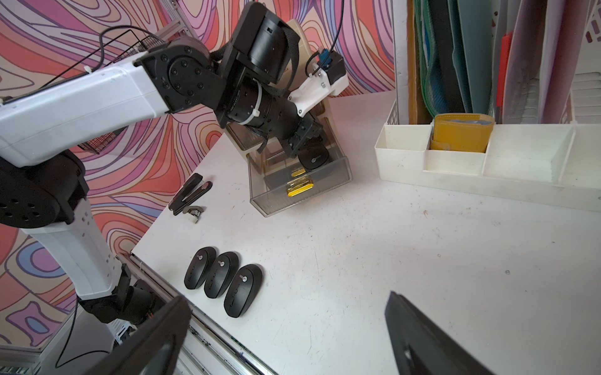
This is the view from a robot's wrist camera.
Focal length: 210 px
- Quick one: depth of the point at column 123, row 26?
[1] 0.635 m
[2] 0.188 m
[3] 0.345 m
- [1]
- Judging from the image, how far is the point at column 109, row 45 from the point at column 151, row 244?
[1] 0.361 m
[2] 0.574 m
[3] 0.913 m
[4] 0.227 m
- [2]
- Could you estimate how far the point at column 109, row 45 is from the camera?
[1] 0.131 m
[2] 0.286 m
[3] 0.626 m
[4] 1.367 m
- [3]
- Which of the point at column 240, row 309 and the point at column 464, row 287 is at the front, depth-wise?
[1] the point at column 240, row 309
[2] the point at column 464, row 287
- [2]
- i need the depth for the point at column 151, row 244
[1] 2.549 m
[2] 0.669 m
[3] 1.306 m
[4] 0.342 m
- [2]
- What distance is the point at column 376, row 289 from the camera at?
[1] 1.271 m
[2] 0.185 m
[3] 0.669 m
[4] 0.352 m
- [4]
